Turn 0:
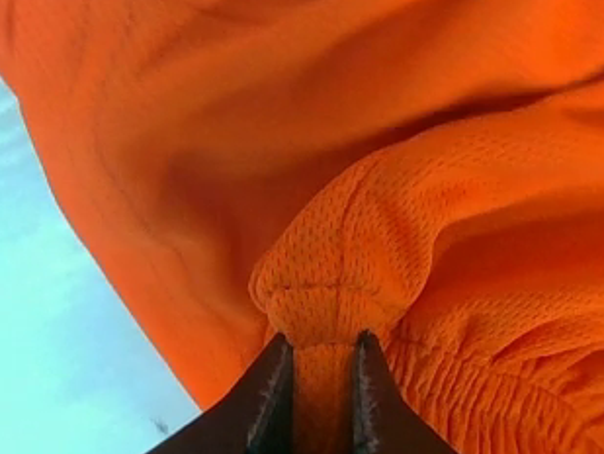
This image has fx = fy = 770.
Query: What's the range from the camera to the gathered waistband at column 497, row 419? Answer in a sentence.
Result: The distance between the camera and the gathered waistband at column 497, row 419 comes out to 179 mm.
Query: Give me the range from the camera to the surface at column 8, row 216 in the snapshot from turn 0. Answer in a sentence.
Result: Seen from the camera, the surface at column 8, row 216 in the snapshot from turn 0 lies at a depth of 162 mm.
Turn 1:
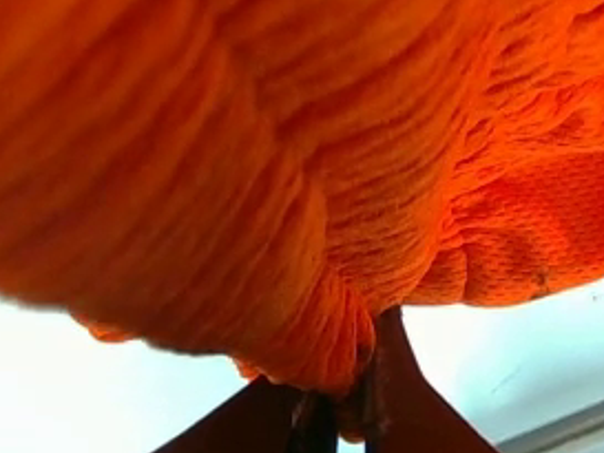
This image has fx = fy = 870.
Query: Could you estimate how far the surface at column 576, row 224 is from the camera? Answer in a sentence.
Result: From the viewpoint of this photo, the surface at column 576, row 224 is 162 mm away.
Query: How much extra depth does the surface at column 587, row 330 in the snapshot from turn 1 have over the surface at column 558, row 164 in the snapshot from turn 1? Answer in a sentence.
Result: The surface at column 587, row 330 in the snapshot from turn 1 sits deeper in the scene than the surface at column 558, row 164 in the snapshot from turn 1, by 100 mm.
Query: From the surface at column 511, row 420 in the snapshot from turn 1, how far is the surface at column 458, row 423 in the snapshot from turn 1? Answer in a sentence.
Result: The surface at column 511, row 420 in the snapshot from turn 1 and the surface at column 458, row 423 in the snapshot from turn 1 are 219 mm apart.
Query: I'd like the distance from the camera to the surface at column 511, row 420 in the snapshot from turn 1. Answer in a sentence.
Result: The distance between the lens and the surface at column 511, row 420 in the snapshot from turn 1 is 298 mm.
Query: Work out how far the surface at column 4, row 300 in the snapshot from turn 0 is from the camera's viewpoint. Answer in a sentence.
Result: The distance from the camera to the surface at column 4, row 300 in the snapshot from turn 0 is 172 mm.
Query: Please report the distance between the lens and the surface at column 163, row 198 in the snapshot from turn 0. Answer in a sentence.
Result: The surface at column 163, row 198 in the snapshot from turn 0 lies at roughly 159 mm from the camera.
